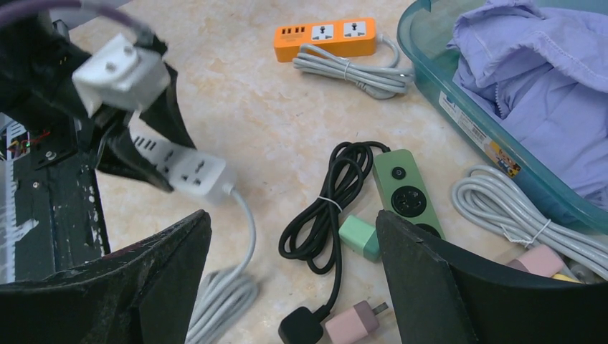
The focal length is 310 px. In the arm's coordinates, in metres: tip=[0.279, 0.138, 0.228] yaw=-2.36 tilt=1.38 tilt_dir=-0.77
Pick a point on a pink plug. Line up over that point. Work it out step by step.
Pink plug: at (353, 324)
Where the gripper would land: (327, 290)
Error right in the picture ≈ 0.026 m
Error up in the picture ≈ -0.037 m
Picture right, in the arm's axes = (cos(yaw), sin(yaw)) = (cos(-2.36), sin(-2.36)) = (-0.710, -0.704)
Picture up, in the arm's axes = (-sin(yaw), cos(yaw)) = (0.704, -0.710)
Move = error right × picture right + error up × picture up = 0.026 × (-0.710, -0.704) + (-0.037) × (0.704, -0.710) = (-0.045, 0.008) m
Target = tip + move = (0.279, 0.138) + (-0.045, 0.008) = (0.234, 0.146) m
Length of the move = √((-0.045)² + 0.008²) = 0.046 m
Already lined up (within 0.02 m)? 0.046 ≥ 0.02, so no
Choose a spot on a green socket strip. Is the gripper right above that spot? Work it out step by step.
Green socket strip: at (404, 195)
Where the gripper would land: (327, 290)
Error right in the picture ≈ 0.091 m
Error up in the picture ≈ 0.092 m
Picture right, in the arm's axes = (cos(yaw), sin(yaw)) = (cos(-2.36), sin(-2.36)) = (-0.710, -0.704)
Picture up, in the arm's axes = (-sin(yaw), cos(yaw)) = (0.704, -0.710)
Move = error right × picture right + error up × picture up = 0.091 × (-0.710, -0.704) + 0.092 × (0.704, -0.710) = (0.000, -0.129) m
Target = tip + move = (0.279, 0.138) + (0.000, -0.129) = (0.279, 0.009) m
Length of the move = √(0.000² + (-0.129)²) = 0.129 m
Lined up (within 0.02 m)? 0.129 ≥ 0.02, so no
